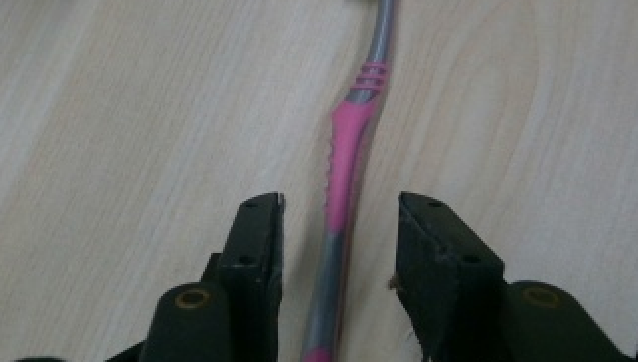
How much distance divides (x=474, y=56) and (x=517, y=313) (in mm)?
94

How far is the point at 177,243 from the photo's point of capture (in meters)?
0.130

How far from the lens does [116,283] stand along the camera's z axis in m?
0.129

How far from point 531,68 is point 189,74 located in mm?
107

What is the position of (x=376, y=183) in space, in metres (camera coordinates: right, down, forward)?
(0.017, 0.001, 0.131)

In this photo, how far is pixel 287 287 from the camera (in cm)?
12.7

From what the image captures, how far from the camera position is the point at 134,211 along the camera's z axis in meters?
0.133

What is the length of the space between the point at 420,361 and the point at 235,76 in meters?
0.103

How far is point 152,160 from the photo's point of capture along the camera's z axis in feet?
0.443

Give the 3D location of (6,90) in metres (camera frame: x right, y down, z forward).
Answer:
(-0.104, -0.030, 0.141)

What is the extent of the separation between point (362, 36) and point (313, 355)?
0.320 ft

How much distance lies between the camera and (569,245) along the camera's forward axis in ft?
0.413

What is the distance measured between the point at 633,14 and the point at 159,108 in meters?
0.150

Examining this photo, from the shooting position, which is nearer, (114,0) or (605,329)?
(605,329)

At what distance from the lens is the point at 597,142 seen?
0.428ft

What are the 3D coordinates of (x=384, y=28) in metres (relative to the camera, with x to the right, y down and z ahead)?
(0.020, -0.046, 0.134)

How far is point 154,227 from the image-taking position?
131 millimetres

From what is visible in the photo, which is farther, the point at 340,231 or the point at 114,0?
the point at 114,0

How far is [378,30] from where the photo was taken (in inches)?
5.31
